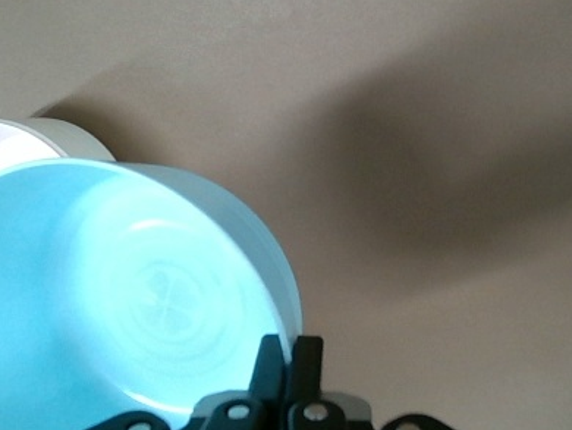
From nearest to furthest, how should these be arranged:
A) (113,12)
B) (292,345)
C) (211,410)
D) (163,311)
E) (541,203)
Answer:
(211,410), (292,345), (163,311), (541,203), (113,12)

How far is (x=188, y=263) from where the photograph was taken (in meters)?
0.196

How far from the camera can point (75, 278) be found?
20.5 centimetres

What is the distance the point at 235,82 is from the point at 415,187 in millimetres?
113

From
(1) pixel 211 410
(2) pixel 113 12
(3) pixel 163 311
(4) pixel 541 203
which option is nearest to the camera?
(1) pixel 211 410

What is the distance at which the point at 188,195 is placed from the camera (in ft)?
0.496

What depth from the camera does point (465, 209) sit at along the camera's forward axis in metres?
0.293

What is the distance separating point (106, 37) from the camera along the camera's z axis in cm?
32.4

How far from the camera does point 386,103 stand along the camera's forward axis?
285 millimetres

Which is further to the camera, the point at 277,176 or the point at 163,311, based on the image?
the point at 277,176

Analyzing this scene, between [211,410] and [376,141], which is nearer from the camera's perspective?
[211,410]

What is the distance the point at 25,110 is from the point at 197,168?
11.9cm

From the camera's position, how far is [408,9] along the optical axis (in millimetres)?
264

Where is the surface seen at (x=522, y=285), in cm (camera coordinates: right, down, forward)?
(12.7, 3.8, 29.9)

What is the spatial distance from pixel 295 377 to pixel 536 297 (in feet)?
0.685

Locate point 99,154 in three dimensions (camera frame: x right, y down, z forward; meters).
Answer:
(-0.108, -0.036, 0.338)

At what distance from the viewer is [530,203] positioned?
0.281 metres

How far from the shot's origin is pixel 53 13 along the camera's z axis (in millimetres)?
329

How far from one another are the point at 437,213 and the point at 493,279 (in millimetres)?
48

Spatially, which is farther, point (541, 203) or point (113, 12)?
point (113, 12)

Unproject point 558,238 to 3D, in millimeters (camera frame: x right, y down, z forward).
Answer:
(140, 12, 283)

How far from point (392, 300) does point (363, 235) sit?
0.042 meters

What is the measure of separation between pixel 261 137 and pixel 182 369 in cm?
14.8
